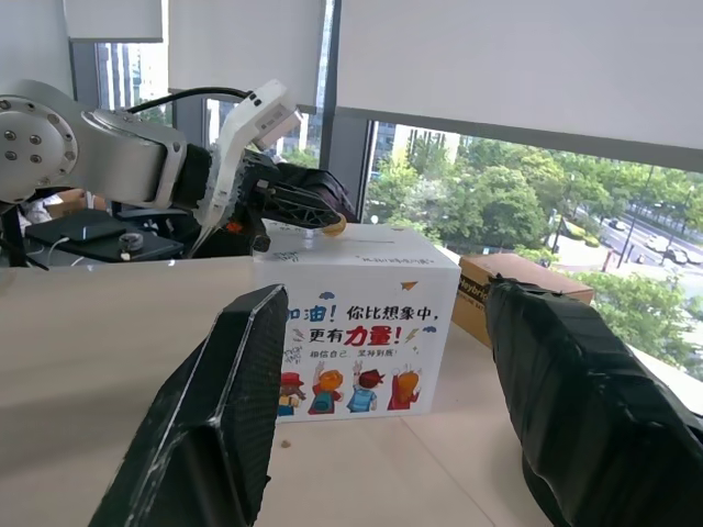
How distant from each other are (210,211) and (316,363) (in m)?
0.134

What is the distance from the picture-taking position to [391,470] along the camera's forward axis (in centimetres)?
31.3

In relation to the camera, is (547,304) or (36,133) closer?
(547,304)

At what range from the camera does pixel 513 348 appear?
3.28 inches

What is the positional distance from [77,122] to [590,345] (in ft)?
0.942

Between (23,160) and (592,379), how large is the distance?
0.296 m

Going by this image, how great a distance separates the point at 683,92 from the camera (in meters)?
0.498

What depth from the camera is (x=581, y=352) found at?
0.214ft

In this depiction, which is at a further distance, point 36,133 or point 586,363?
point 36,133

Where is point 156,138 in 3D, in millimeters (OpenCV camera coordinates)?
(-125, -83, 282)

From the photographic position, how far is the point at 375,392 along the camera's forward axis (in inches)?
13.74

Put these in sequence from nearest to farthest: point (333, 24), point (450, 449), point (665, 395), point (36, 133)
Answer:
point (665, 395) → point (36, 133) → point (450, 449) → point (333, 24)

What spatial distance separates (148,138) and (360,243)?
16.7 centimetres

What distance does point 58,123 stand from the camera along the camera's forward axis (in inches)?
9.70

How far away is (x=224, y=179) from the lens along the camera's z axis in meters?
0.289

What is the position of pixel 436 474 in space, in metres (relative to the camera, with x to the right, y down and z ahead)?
(0.064, 0.151, 0.314)

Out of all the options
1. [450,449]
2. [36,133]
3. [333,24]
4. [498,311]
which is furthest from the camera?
[333,24]

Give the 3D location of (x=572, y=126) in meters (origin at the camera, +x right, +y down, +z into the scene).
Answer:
(0.318, -0.197, 0.614)

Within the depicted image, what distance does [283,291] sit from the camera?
101mm

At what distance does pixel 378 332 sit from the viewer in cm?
32.9

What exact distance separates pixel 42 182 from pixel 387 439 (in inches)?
11.57

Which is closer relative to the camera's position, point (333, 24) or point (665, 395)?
point (665, 395)

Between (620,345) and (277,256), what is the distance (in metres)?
0.247
